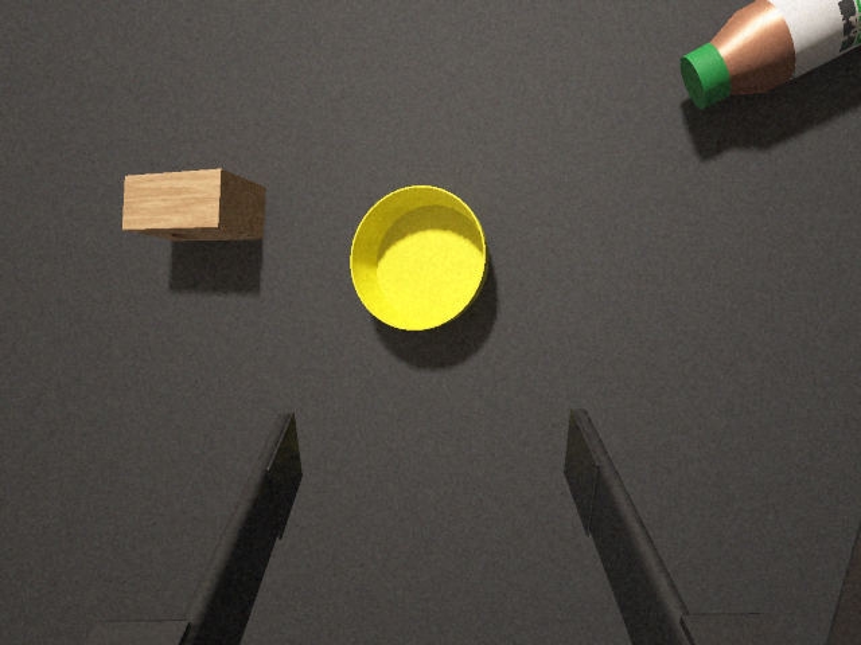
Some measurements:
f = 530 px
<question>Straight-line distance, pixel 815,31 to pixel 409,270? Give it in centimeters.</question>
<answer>25.0 centimeters</answer>
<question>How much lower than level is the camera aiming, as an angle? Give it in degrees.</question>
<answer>70°</answer>
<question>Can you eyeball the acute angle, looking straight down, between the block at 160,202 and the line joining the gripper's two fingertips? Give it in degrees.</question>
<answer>4°</answer>
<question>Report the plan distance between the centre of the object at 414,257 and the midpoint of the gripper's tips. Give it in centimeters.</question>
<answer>10.9 centimeters</answer>
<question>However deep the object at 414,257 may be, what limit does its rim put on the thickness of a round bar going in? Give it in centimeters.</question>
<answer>9.0 centimeters</answer>
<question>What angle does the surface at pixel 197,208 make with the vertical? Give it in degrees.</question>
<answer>90°</answer>
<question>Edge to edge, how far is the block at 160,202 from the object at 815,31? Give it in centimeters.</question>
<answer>29.3 centimeters</answer>
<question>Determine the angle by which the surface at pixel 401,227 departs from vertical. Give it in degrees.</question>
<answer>89°</answer>
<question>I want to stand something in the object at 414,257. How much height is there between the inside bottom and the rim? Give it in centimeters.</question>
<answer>2.6 centimeters</answer>
